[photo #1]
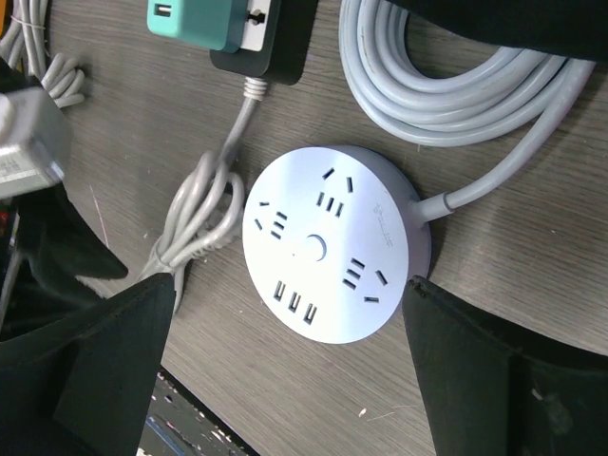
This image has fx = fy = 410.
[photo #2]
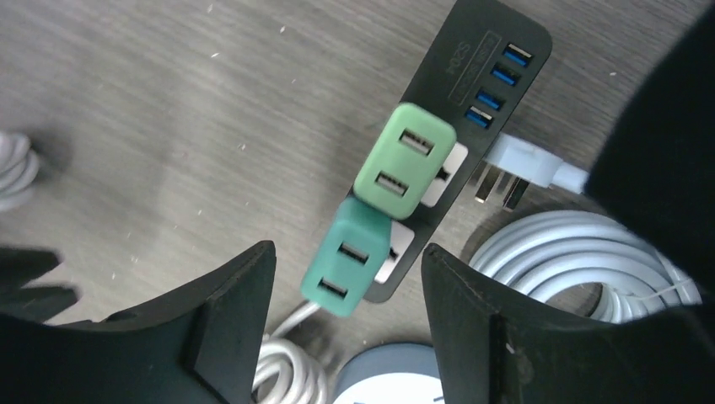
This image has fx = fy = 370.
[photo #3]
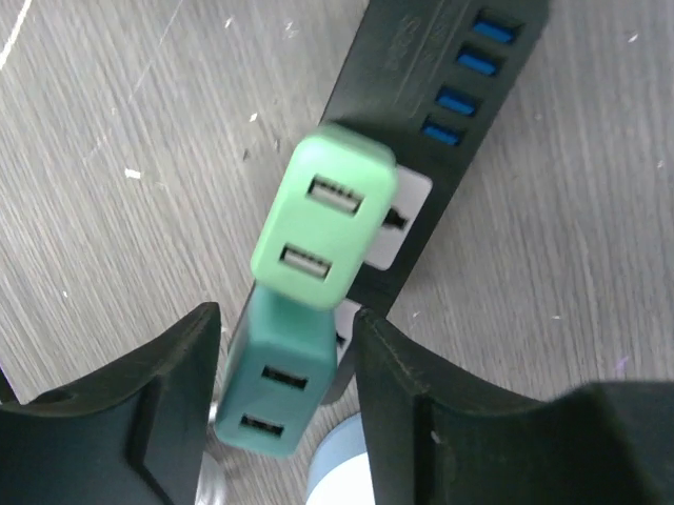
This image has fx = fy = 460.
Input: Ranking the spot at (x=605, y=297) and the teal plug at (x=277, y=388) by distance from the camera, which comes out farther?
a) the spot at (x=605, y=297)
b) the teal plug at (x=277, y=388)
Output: a
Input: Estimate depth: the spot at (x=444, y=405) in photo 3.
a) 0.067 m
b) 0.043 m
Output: a
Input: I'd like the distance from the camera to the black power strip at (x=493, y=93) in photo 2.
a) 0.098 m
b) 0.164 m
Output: b
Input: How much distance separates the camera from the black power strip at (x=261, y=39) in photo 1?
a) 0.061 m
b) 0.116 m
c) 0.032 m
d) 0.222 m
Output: d
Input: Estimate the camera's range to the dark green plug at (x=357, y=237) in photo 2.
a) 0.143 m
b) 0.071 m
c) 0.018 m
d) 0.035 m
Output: a
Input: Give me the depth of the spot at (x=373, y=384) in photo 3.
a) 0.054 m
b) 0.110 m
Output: b
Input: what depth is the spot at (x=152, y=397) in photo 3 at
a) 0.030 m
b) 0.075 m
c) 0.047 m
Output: b
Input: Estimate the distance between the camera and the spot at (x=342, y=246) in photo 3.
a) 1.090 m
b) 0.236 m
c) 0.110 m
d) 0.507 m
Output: c
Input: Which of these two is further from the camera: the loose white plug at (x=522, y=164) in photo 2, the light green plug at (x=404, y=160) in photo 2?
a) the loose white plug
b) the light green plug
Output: a
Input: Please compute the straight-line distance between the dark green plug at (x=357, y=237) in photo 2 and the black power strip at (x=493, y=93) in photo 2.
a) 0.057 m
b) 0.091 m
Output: b
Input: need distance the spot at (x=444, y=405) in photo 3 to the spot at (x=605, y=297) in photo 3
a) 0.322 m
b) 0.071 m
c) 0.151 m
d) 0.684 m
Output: c
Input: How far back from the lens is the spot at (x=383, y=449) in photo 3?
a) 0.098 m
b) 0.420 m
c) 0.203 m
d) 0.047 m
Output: a
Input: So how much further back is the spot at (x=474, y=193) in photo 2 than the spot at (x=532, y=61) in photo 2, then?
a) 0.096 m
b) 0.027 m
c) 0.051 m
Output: c
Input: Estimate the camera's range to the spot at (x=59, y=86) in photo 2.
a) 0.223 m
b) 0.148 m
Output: a
